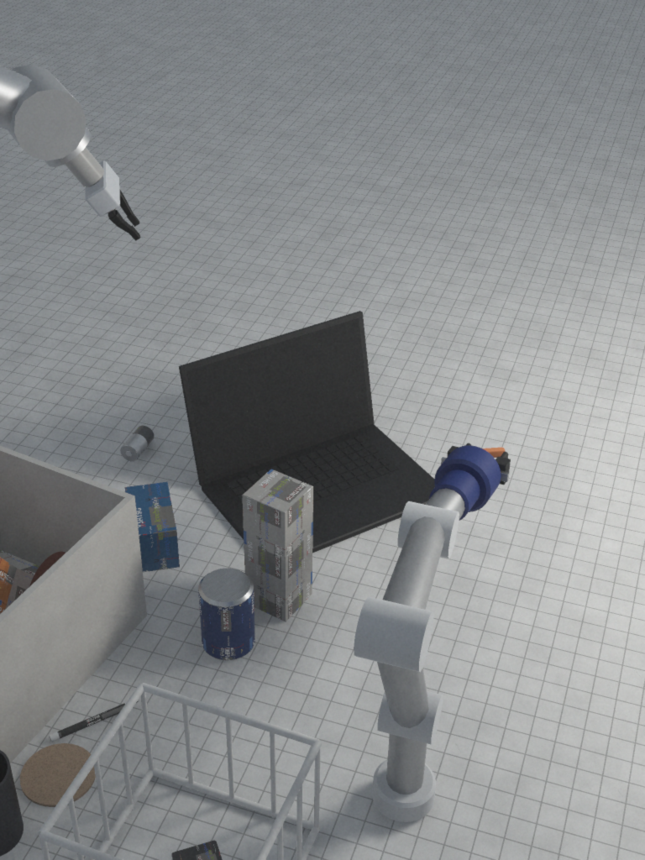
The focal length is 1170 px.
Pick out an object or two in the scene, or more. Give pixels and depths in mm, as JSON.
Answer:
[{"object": "box", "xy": [279, 542], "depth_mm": 1588}, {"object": "laptop", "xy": [300, 429], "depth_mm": 1968}]

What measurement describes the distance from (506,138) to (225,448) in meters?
1.615

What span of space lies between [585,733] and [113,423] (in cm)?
97.6

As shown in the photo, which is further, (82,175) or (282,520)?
(82,175)

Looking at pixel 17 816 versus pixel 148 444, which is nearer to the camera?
pixel 17 816

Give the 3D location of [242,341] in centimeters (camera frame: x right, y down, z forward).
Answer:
(-15.6, -17.2, 228.3)

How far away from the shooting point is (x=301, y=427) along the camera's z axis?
196.8 cm

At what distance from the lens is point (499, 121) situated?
10.616ft

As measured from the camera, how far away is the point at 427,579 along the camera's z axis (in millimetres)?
1218

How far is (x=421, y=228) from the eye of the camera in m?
2.691

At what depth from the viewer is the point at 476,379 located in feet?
7.173

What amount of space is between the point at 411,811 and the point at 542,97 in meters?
2.511

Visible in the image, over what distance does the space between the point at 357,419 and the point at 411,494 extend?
19.9cm

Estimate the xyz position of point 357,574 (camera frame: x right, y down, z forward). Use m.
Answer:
(0.052, 0.216, 1.751)

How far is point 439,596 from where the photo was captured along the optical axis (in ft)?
5.630

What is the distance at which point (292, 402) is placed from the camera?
1944 mm

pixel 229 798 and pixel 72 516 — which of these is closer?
pixel 229 798

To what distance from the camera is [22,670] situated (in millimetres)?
1428
